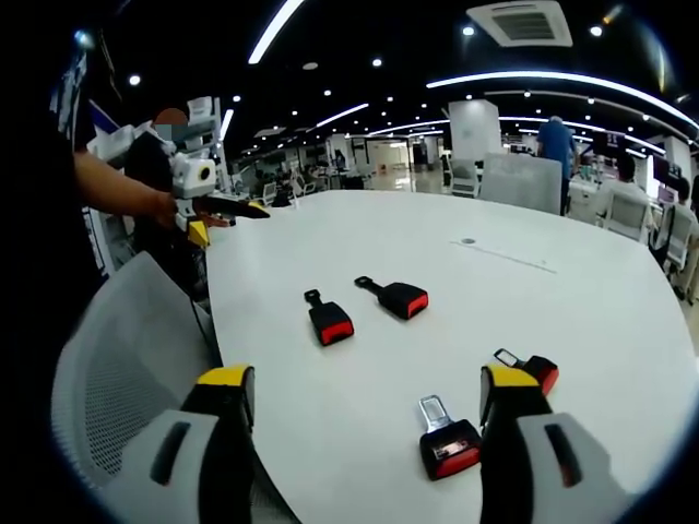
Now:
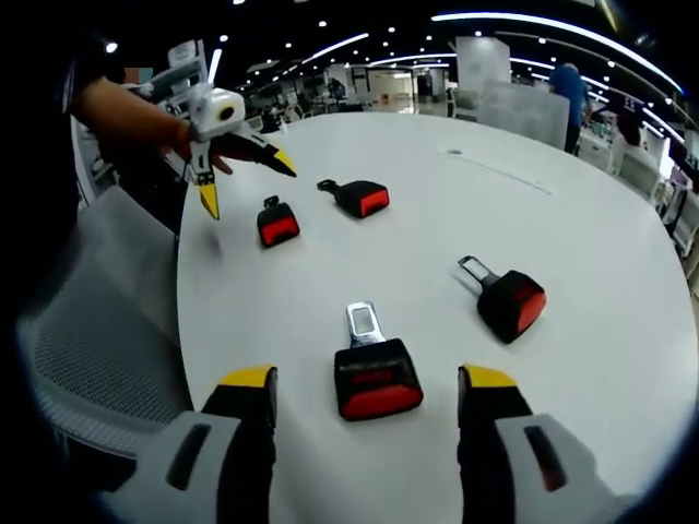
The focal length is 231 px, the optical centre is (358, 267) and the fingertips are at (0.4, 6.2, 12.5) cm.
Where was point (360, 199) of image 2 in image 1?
[407, 304]
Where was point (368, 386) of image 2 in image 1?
[449, 453]
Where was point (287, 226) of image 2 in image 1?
[344, 328]
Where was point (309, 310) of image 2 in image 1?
[384, 406]
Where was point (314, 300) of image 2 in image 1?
[386, 398]
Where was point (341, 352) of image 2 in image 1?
[425, 435]
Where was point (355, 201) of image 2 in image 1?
[402, 305]
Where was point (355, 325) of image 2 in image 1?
[427, 415]
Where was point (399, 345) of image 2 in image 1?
[466, 424]
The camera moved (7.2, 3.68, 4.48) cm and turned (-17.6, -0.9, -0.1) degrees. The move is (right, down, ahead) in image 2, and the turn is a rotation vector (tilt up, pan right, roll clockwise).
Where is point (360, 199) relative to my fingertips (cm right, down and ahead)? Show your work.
Same point in image 1: (407, 304)
Lens distortion: small
With the camera's turn undone = (407, 304) rotated by (17.6, 0.9, 0.1) degrees = (411, 233)
Shift in x = 411 - 360 = 51 px
Pixels from centre = 411 - 358 = 53 px
Depth = (focal length * move right - pixels from centre * move ahead) / shift = (231 * 7.2 - 53 * 4.48) / 51 = (1663.2 - 237.44) / 51 = 1425.76 / 51 = 28.0 cm
Right of the camera ≈ 0.4 cm
Down from the camera ≈ -8.5 cm
Offset = (right, down, depth) - fingertips = (0.4, -8.5, 28.0) - (0.4, 6.2, 12.5) = (0.0, -14.7, 15.5) cm
Between the fingers? no
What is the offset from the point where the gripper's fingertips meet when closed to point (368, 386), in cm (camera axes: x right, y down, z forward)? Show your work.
Same point in image 1: (449, 453)
Lens distortion: too large to triangulate
Depth by eye ≈ 11.6 cm
Right of the camera ≈ 0.6 cm
Down from the camera ≈ 6.6 cm
Offset = (right, down, depth) - fingertips = (0.6, 6.6, 11.6) - (0.4, 6.2, 12.5) = (0.2, 0.4, -0.9) cm
Between the fingers? yes
